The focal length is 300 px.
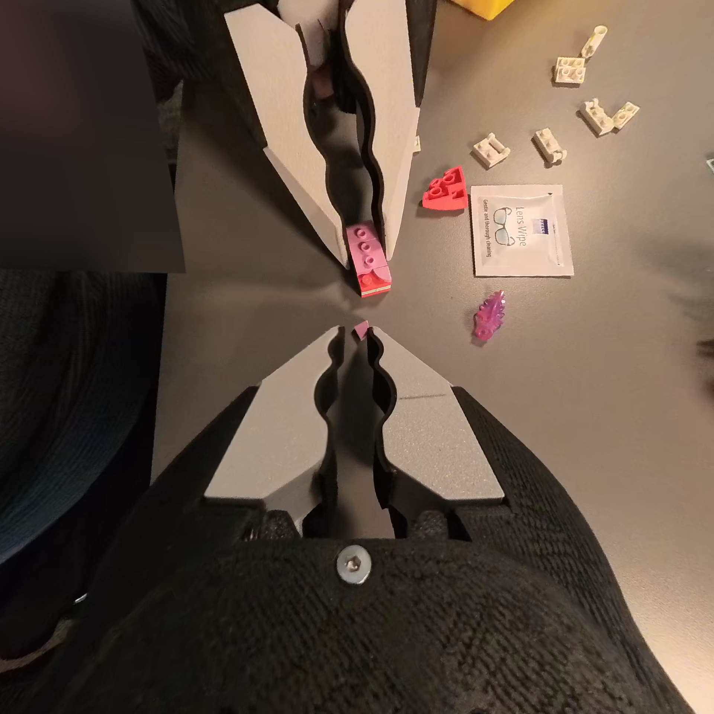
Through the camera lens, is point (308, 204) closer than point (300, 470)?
No

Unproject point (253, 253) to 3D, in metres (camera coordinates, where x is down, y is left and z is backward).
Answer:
(-0.060, 0.060, -0.171)

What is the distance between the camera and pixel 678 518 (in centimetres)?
12.8

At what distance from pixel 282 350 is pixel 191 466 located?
90 mm

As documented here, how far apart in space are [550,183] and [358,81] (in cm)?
12.2

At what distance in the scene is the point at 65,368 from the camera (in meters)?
0.18

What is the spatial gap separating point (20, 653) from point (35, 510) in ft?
0.34

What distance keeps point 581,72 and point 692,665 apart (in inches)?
11.90

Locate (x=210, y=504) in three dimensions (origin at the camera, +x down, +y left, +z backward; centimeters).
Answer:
(3.1, 3.1, -6.4)

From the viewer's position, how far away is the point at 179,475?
6.9 cm

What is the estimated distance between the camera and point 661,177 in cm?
16.8

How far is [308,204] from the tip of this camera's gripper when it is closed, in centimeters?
6.3

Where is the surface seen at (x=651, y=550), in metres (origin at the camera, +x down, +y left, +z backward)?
(0.081, -0.124, -0.126)

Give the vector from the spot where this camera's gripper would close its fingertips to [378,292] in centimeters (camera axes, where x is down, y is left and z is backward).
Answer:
(-2.1, -1.2, -0.6)

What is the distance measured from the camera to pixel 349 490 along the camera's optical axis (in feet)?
0.45

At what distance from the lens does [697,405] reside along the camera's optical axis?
5.46 inches

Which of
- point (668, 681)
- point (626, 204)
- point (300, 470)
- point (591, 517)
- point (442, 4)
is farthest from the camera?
point (442, 4)

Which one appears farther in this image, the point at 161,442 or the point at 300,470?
the point at 161,442

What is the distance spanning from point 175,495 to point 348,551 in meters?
0.04

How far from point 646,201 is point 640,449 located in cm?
13.5

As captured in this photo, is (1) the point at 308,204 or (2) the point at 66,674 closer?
(2) the point at 66,674

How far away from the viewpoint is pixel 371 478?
0.456 feet

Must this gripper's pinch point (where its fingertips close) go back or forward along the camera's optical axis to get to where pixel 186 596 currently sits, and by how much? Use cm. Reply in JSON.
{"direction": "back", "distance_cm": 10.7}

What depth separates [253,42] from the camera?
0.11 metres

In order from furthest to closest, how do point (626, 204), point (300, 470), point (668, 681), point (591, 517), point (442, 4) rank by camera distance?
1. point (442, 4)
2. point (626, 204)
3. point (591, 517)
4. point (300, 470)
5. point (668, 681)

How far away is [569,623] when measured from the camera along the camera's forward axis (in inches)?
1.72

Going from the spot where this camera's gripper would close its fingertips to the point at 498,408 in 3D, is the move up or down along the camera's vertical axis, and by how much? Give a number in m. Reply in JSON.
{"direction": "down", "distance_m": 0.038}
